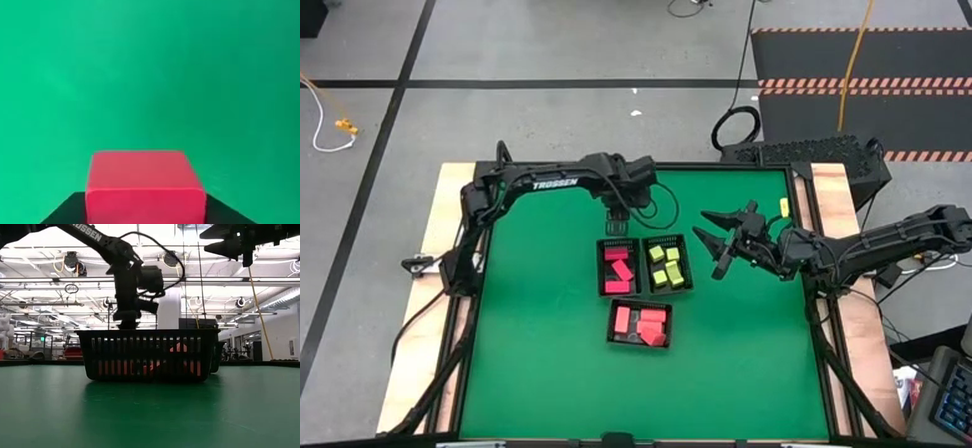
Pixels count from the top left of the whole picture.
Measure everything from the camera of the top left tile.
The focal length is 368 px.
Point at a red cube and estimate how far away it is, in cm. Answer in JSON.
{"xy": [145, 219], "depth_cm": 8.8}
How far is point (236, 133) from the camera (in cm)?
14.8
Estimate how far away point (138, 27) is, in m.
0.14
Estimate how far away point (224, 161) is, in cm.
15.2
